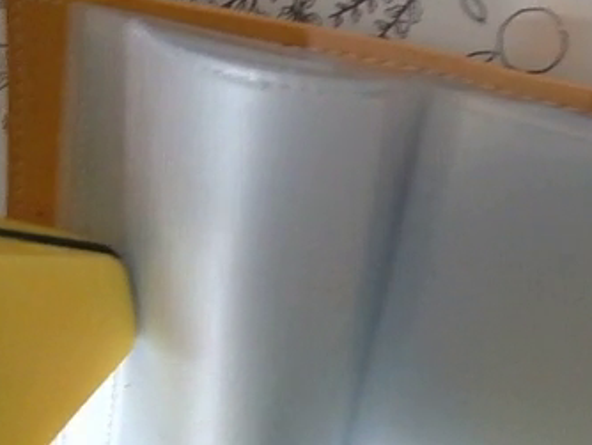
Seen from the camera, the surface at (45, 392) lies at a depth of 0.094 m.
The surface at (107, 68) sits 0.124 m from the camera.
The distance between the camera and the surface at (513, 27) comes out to 0.092 m.
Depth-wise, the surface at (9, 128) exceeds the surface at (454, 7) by 0.052 m.
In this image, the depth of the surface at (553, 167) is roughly 0.078 m.
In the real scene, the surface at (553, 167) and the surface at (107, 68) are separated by 0.080 m, point to point.
